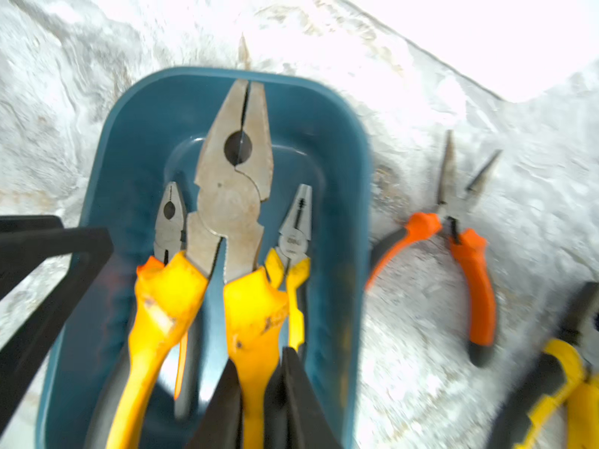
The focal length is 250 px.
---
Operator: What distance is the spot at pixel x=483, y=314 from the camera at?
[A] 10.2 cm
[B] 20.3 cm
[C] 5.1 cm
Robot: [B] 20.3 cm
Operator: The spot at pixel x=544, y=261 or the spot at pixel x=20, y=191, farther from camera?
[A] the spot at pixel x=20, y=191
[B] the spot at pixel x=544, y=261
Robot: [B] the spot at pixel x=544, y=261
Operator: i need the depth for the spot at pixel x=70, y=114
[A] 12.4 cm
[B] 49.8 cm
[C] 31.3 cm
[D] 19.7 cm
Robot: [D] 19.7 cm
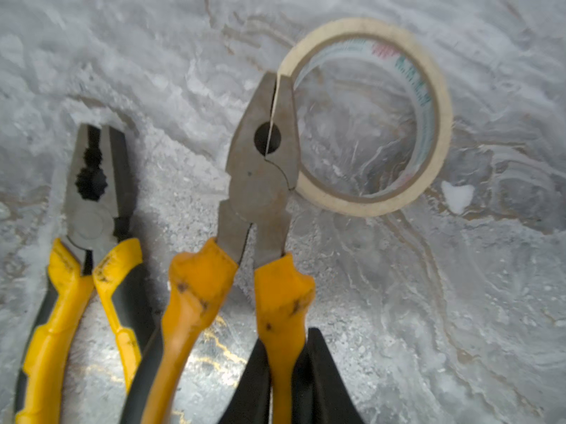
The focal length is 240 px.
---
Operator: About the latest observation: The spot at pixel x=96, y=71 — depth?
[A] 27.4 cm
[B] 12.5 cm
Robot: [B] 12.5 cm
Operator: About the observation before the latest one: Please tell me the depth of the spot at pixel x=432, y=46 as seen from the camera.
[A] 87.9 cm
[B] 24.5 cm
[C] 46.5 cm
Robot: [B] 24.5 cm
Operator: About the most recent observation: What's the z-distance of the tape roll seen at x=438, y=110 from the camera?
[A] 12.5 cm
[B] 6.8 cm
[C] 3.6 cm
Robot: [A] 12.5 cm
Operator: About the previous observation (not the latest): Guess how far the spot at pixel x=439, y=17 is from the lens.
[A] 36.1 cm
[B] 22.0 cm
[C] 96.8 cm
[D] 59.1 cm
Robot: [B] 22.0 cm
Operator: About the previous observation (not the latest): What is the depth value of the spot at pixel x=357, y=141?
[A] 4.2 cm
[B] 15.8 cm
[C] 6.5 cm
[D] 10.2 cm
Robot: [B] 15.8 cm
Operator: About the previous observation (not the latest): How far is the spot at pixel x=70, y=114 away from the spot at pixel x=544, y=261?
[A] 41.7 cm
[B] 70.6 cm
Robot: [A] 41.7 cm
